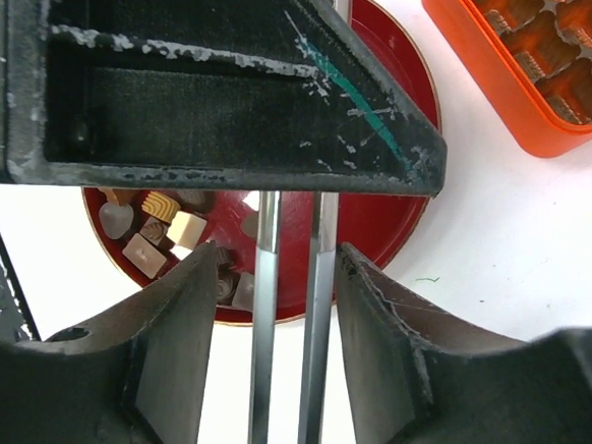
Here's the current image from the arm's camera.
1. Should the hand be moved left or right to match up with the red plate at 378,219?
Right.
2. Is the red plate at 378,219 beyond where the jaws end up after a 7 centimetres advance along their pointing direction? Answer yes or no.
Yes.
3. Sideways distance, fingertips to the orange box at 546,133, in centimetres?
Right 18.5 centimetres.
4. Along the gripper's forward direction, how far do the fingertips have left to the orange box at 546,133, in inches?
5.7 inches.
